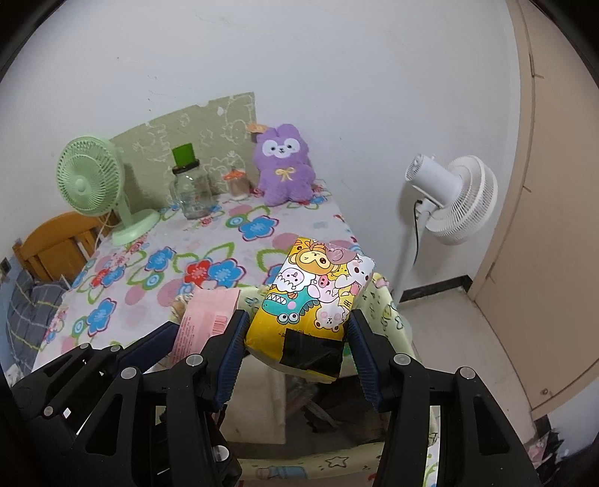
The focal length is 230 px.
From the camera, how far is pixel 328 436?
0.162 m

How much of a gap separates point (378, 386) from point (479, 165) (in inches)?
25.97

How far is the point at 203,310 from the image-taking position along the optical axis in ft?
0.462

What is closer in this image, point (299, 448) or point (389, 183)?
point (299, 448)

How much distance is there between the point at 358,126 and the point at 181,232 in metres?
0.557

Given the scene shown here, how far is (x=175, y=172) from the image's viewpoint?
0.462 m

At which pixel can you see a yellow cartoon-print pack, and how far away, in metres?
(315,304), 0.113 metres

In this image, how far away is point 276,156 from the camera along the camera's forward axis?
50.5 centimetres

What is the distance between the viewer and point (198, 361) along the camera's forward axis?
7.5 centimetres

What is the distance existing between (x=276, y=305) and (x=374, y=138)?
0.658 metres

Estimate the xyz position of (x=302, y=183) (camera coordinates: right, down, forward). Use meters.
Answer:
(0.012, -0.172, 0.521)

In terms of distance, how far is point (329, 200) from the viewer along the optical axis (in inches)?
21.17

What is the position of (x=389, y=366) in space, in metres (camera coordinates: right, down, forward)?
(0.033, 0.040, 0.073)

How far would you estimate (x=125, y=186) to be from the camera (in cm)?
57.2

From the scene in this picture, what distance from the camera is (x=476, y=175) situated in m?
0.444

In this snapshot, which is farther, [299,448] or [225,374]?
[299,448]

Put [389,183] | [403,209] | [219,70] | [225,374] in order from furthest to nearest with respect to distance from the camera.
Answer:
[403,209]
[389,183]
[219,70]
[225,374]

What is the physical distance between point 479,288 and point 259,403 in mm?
1336
